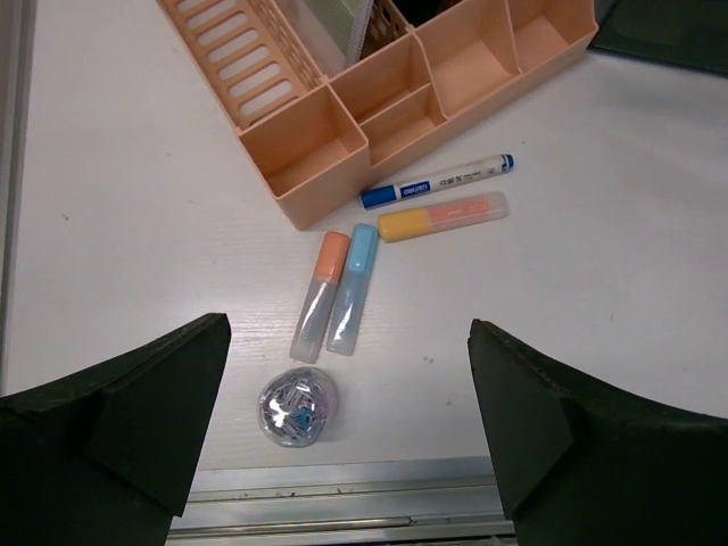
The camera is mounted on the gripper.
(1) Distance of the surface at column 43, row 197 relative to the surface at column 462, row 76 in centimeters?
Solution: 42.3
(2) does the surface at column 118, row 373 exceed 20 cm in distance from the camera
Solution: No.
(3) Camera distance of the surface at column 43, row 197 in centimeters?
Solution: 43.8
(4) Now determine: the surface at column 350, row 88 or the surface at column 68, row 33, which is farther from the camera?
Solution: surface at column 68, row 33
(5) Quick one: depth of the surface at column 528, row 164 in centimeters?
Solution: 41.8
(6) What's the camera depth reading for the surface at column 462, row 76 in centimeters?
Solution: 40.9
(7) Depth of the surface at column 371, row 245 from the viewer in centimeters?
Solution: 39.9
